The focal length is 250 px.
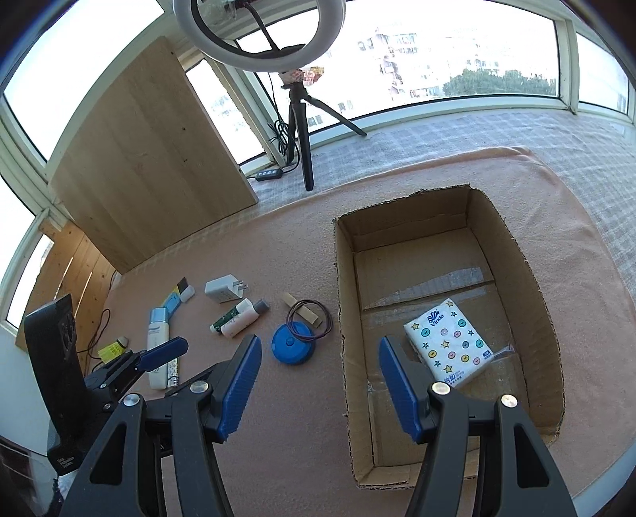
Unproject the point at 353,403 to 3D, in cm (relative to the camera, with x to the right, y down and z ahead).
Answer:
(2.6, 9.7, 17.0)

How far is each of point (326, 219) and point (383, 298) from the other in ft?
0.527

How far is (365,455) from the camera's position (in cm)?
15.9

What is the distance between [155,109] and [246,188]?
25.4cm

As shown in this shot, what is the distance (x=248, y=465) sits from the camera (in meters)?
0.211

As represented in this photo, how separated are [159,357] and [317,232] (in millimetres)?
263

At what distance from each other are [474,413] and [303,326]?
21.9 centimetres

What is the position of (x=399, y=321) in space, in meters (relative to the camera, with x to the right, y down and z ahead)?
(0.082, 0.046, 0.238)

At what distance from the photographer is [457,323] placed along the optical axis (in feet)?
0.617

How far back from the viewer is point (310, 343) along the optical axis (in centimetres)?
25.7

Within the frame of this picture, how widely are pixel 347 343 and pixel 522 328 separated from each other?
16.7cm

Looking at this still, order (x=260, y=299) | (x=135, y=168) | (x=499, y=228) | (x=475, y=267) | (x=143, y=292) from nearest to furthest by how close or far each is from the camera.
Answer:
(x=499, y=228), (x=475, y=267), (x=260, y=299), (x=135, y=168), (x=143, y=292)

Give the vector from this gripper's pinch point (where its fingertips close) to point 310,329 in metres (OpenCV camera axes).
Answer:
(-0.011, 0.023, 0.138)

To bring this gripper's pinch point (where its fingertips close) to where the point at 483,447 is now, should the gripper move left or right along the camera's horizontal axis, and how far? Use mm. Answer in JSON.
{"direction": "right", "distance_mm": 56}

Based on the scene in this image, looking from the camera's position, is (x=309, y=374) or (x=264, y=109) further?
(x=264, y=109)

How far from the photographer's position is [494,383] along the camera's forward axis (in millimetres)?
166

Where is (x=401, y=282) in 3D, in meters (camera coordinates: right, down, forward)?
(0.090, 0.006, 0.259)

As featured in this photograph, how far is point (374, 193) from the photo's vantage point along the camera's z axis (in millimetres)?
352

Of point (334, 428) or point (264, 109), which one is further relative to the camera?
point (264, 109)

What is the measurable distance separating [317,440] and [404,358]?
178 millimetres

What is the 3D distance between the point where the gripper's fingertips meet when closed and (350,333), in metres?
0.086

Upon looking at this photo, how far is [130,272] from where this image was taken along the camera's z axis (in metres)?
0.581

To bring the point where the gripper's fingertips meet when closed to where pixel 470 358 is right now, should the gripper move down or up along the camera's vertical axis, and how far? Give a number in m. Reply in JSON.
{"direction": "down", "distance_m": 0.031}

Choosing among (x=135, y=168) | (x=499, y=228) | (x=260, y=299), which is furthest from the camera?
(x=135, y=168)

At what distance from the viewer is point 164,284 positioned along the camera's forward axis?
45.3cm

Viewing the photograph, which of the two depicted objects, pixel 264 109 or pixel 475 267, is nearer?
pixel 475 267

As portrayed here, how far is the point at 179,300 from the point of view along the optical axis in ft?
1.295
